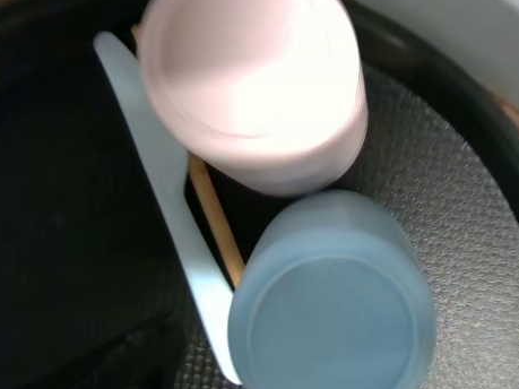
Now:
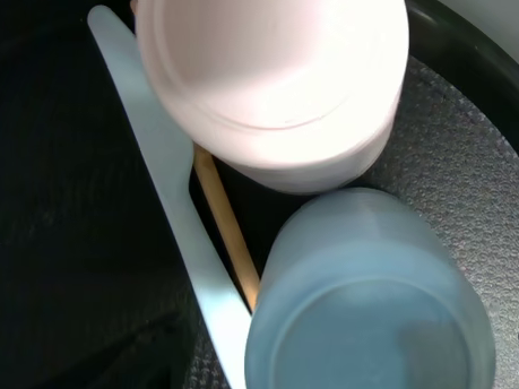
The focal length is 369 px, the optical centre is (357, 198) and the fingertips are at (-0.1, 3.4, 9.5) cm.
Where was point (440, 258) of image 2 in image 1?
[392, 243]
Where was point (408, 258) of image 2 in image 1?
[365, 242]
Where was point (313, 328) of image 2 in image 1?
[285, 294]
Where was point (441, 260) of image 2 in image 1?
[392, 244]
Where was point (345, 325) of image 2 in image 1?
[311, 292]
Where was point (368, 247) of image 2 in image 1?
[334, 232]
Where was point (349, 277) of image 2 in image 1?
[315, 255]
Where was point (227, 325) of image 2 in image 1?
[215, 302]
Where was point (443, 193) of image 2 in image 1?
[413, 194]
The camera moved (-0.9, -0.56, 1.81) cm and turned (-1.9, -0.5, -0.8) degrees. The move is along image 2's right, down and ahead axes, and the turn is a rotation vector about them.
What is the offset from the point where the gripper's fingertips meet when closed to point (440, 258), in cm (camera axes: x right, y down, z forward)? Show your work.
Same point in image 1: (392, 243)
Lens distortion: small
Without the rotation = (392, 243) rotated by (1.9, 0.5, 0.8) degrees = (395, 231)
Disparity in x = 395 - 440 = -45 px
Pixels from centre = 395 - 357 = 38 px
Depth = (focal length * move right - pixels from centre * move ahead) / disparity = (369 * (-0.9) - 38 * 1.81) / (-45) = (-332.1 - 68.78) / (-45) = -400.88 / (-45) = 8.9 cm
Right of the camera = (x - centre x) * depth / focal length = (440 - 357) * 8.9 / 369 = 2.0 cm
Down from the camera = (y - centre y) * depth / focal length = (258 - 198) * 8.9 / 369 = 1.4 cm
Offset = (right, down, depth) - fingertips = (2.0, 1.4, 8.9) - (-0.1, 3.4, 9.5) = (2.1, -2.0, -0.6) cm
Between the fingers? no
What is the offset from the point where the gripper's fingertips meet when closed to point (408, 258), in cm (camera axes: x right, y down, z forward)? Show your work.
Same point in image 1: (365, 242)
Lens distortion: small
Without the rotation = (365, 242) rotated by (1.9, 0.5, 0.8) degrees = (368, 230)
Disparity in x = 368 - 408 = -40 px
Pixels from centre = 368 - 357 = 11 px
Depth = (focal length * move right - pixels from centre * move ahead) / disparity = (369 * (-0.9) - 11 * 1.81) / (-40) = (-332.1 - 19.91) / (-40) = -352.01 / (-40) = 8.8 cm
Right of the camera = (x - centre x) * depth / focal length = (408 - 357) * 8.8 / 369 = 1.2 cm
Down from the camera = (y - centre y) * depth / focal length = (258 - 198) * 8.8 / 369 = 1.4 cm
Offset = (right, down, depth) - fingertips = (1.2, 1.4, 8.8) - (-0.1, 3.4, 9.5) = (1.3, -2.0, -0.7) cm
Between the fingers? no
